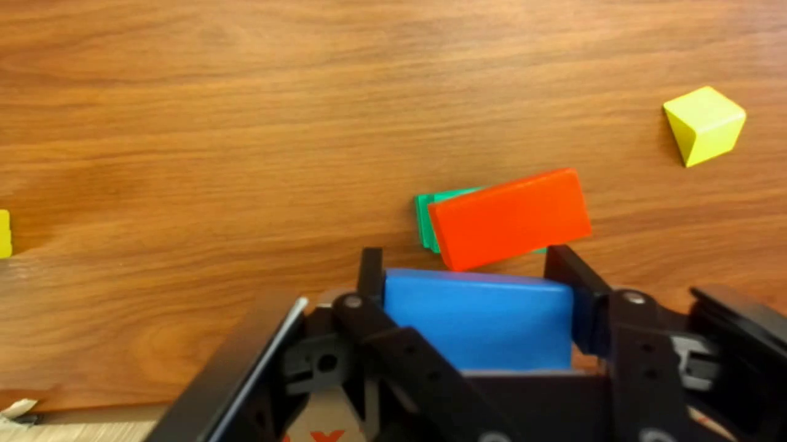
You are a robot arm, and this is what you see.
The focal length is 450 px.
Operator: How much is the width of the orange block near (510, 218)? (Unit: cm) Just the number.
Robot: 3.0
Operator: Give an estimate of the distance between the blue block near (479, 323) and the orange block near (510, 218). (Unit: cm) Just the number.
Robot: 5.9
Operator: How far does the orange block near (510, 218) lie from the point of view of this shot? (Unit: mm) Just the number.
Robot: 185
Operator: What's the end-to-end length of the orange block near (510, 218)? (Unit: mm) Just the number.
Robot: 62
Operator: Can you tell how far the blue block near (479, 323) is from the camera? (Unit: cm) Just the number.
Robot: 14.1
